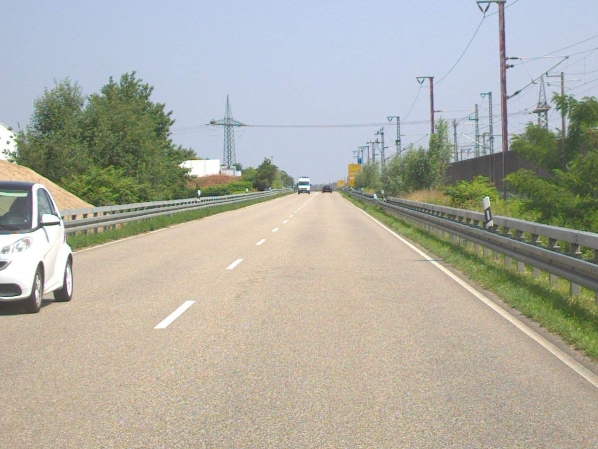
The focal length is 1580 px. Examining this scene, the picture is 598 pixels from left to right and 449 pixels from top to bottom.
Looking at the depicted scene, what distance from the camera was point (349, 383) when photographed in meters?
12.1

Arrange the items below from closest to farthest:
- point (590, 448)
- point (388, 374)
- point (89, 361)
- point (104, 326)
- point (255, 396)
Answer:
point (590, 448)
point (255, 396)
point (388, 374)
point (89, 361)
point (104, 326)

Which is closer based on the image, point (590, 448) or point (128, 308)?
point (590, 448)

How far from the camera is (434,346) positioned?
14850 mm

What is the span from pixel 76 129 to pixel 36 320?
186 feet

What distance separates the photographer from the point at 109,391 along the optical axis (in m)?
11.5

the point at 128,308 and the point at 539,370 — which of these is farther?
the point at 128,308

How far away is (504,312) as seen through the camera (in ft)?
61.6

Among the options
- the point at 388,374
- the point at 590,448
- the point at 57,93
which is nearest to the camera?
the point at 590,448

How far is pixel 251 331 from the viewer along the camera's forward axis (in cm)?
1623

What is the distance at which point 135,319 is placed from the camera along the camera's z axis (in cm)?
1768

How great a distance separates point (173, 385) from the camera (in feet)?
38.8

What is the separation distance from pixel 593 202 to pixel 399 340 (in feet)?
61.2

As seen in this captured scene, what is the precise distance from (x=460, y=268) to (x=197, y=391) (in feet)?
54.2

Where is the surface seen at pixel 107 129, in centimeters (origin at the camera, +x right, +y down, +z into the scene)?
(-927, -455, 7712)

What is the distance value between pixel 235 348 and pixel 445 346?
6.56ft

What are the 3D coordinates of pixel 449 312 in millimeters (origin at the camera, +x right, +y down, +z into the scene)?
(1785, 1034, 18739)

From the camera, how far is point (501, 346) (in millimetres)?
14902

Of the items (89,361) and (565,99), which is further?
(565,99)

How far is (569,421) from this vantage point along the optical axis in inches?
403

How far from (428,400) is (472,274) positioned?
49.5 ft

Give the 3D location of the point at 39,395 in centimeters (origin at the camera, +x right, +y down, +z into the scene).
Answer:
(-185, 121, 1137)

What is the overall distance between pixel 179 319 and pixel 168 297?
3447 mm
